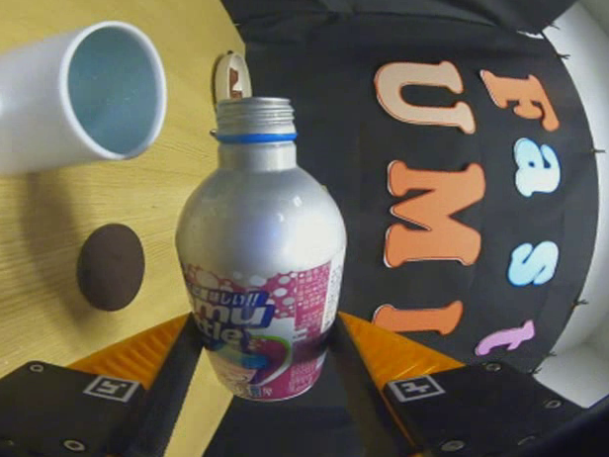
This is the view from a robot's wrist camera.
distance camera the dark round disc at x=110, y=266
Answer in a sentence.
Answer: From the lens, the dark round disc at x=110, y=266 is about 10.8 in away.
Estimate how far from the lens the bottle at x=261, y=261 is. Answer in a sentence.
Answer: The distance between the lens and the bottle at x=261, y=261 is 4.1 in.
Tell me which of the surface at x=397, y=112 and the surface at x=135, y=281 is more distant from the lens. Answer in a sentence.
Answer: Depth comparison of the surface at x=397, y=112 and the surface at x=135, y=281: the farther is the surface at x=397, y=112.
